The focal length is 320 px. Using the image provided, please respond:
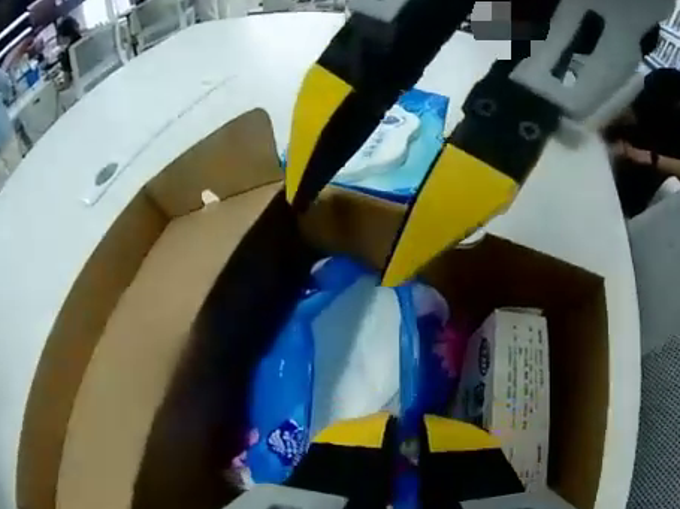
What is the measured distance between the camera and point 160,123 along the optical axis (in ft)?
1.201

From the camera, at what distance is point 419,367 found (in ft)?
0.392

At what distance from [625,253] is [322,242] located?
283mm

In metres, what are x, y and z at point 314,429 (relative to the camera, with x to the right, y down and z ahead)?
(-0.013, 0.069, 0.113)

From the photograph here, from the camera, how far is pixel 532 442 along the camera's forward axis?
8.9 centimetres

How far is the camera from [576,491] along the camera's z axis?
6.5 centimetres

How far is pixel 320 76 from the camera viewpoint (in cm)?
9.0

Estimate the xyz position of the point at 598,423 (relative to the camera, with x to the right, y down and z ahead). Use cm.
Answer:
(9.2, 6.3, 7.4)

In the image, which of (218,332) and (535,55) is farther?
(218,332)

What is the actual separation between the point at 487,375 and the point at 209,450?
12.7cm

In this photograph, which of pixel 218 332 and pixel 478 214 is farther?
pixel 218 332

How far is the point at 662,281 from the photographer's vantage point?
17.4 cm

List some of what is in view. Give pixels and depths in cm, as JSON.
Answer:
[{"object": "small white carton", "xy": [507, 381], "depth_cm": 10.6}]

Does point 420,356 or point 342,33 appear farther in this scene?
point 420,356

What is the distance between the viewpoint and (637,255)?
0.211 metres

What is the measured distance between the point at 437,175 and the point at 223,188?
138mm

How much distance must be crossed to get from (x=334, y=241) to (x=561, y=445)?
5.57 inches

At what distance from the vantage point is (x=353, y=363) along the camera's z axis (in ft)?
0.418
